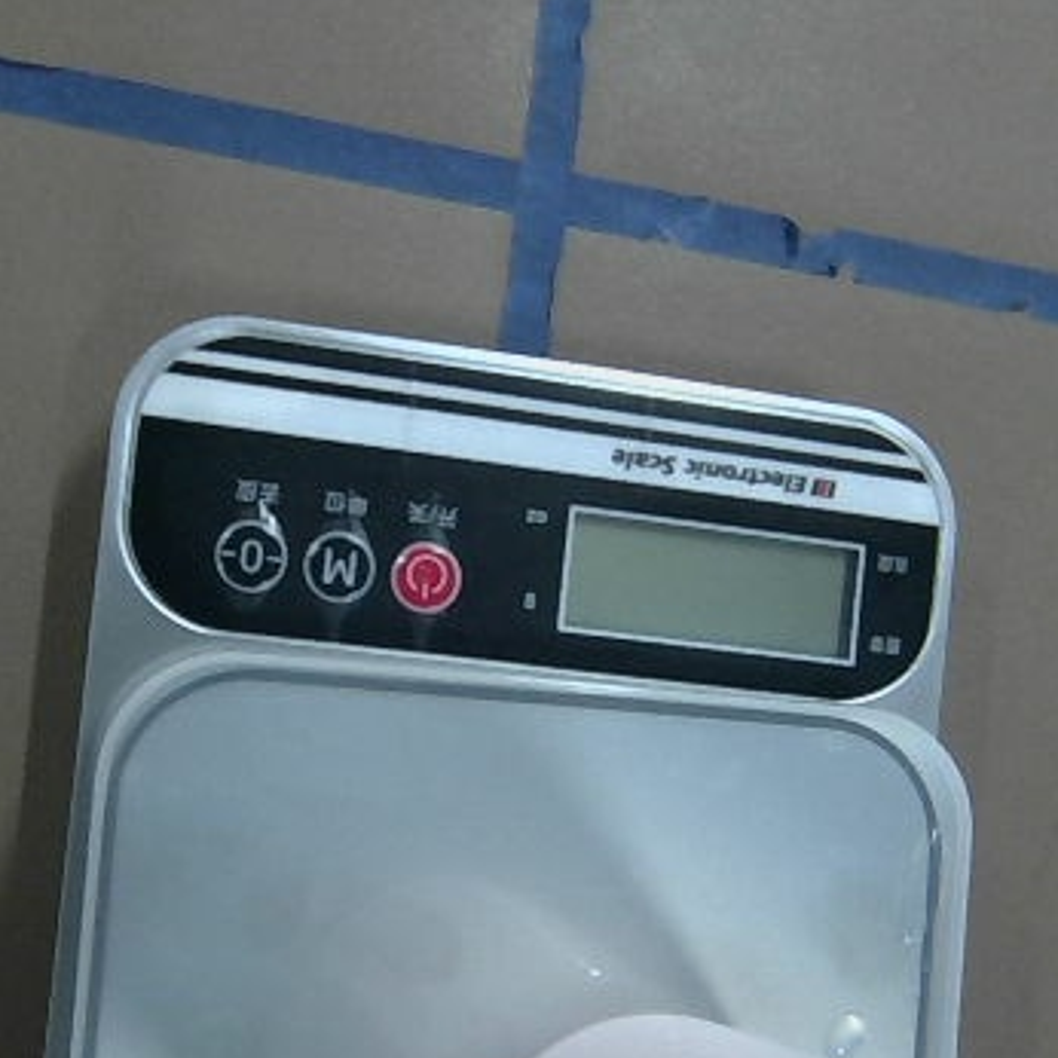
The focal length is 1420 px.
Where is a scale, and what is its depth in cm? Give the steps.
Pixel: (515, 683)
Opposite edges: (73, 846), (957, 943)
Size in the image = sqrt((957 - 73)^2 + (943 - 846)^2) = 889 px
Physical size ≈ 14.7 cm
Distance from the camera = focal length * physical size / size in the image = 1420 * 14.7 / 889 = 23.5 cm
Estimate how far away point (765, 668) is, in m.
0.25
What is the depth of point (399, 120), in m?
0.26
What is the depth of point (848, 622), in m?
0.25
